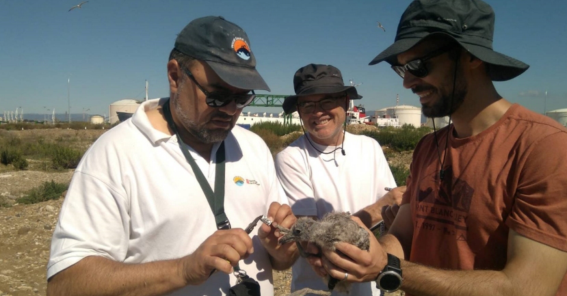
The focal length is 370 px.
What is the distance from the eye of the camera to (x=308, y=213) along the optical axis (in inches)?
130

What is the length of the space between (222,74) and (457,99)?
4.58ft

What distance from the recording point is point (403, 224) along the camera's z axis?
266 cm

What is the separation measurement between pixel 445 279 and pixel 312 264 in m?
0.70

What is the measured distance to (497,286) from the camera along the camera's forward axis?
1757mm

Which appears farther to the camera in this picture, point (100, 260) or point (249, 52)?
point (249, 52)

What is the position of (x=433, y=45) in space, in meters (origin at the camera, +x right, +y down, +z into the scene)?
(0.87, -0.60, 2.16)

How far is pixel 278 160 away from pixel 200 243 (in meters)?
1.62

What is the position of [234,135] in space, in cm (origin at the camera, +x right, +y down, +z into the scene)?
(-36, -9, 272)

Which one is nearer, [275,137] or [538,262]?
[538,262]

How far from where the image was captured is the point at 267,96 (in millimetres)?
56925

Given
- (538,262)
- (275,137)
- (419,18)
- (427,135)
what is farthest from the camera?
(275,137)

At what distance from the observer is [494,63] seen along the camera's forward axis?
1.99 metres

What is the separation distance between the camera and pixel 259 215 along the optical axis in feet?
8.05

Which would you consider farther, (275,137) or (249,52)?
(275,137)

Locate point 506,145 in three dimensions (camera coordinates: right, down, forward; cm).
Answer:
(118, -1, 195)

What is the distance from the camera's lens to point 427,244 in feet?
7.20

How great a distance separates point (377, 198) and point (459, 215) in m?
1.58

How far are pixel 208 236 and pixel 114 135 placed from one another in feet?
2.69

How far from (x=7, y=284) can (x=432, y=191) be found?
688 cm

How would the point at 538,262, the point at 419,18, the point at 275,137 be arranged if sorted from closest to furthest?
the point at 538,262, the point at 419,18, the point at 275,137

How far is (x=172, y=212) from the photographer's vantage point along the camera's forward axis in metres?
2.09

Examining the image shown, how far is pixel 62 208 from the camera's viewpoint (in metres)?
1.93
